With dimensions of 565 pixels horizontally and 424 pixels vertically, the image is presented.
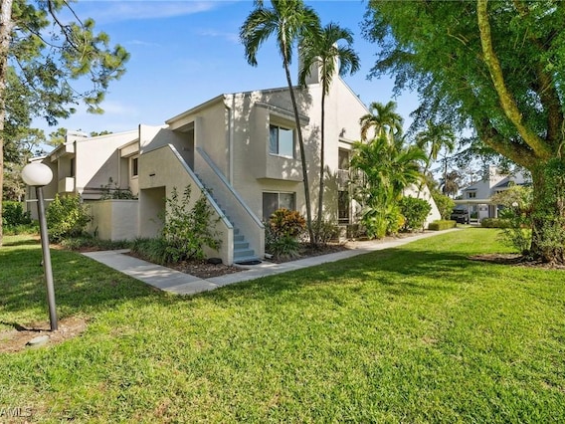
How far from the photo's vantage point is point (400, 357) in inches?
156

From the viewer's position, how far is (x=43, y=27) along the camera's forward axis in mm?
14344

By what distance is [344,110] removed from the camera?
61.7ft

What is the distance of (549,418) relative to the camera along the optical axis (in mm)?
2909

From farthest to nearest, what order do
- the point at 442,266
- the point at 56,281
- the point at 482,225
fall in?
the point at 482,225, the point at 442,266, the point at 56,281

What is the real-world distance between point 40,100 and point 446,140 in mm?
25683

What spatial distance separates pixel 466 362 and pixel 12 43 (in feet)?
64.5

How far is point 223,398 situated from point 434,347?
2926 millimetres

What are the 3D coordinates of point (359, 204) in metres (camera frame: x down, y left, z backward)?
(-0.45, -4.67, -18.48)

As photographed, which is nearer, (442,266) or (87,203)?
(442,266)

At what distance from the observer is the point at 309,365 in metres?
3.78

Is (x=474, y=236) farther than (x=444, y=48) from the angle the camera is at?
Yes

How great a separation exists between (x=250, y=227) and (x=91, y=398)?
8.33 metres

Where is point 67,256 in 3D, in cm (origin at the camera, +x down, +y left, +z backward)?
(166, 810, -1143)

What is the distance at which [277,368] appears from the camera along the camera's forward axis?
12.2ft

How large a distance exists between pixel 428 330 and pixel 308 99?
1339cm

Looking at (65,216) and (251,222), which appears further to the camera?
(65,216)

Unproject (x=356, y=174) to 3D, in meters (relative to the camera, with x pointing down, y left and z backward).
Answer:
(-2.26, -4.48, -18.44)

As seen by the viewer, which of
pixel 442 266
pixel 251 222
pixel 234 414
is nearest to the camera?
pixel 234 414

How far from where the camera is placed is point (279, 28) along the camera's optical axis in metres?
11.1

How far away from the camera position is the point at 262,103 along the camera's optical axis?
13317mm

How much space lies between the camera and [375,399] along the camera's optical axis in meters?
3.18

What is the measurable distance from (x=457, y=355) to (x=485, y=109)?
7.88 metres
